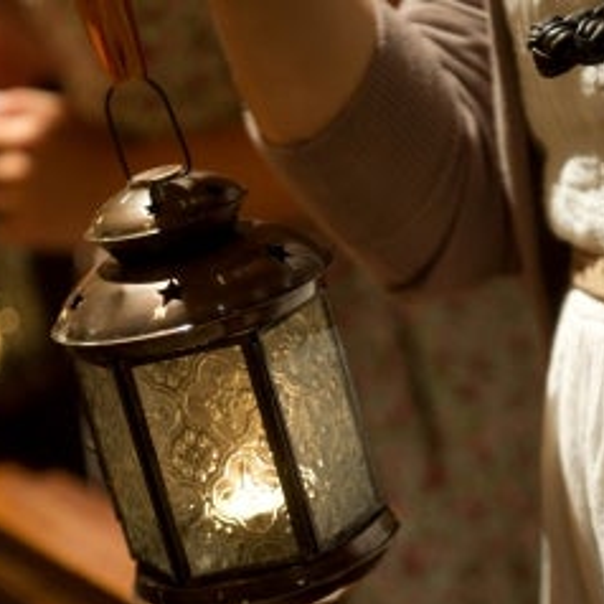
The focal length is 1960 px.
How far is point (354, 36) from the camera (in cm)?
92.9
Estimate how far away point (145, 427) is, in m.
0.84
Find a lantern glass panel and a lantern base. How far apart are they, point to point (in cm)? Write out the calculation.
Lantern glass panel: at (321, 420), depth ~ 87.2 cm
Lantern base: at (270, 584), depth ~ 84.1 cm
Gap across the image ~ 7.3 cm
Depth gap = 87.2 - 84.1 = 3.1 cm
Total distance = sqrt(gap across the image**2 + depth gap**2) = sqrt(7.3**2 + 3.1**2) = 7.9 cm
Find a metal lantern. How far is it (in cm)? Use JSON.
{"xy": [222, 404], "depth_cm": 84.7}
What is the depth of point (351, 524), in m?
0.87
